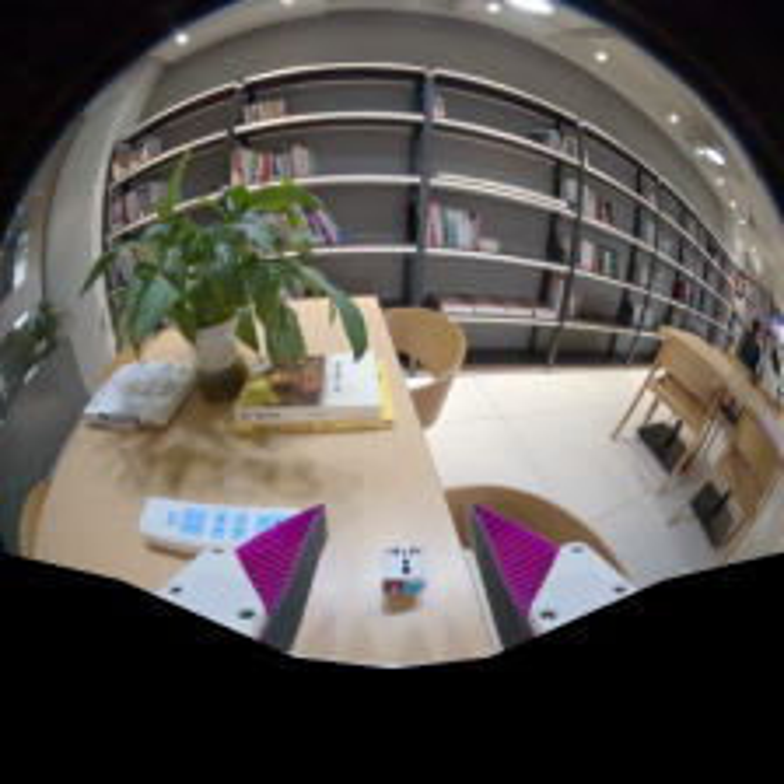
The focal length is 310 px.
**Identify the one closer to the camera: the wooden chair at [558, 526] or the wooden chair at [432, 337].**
the wooden chair at [558, 526]

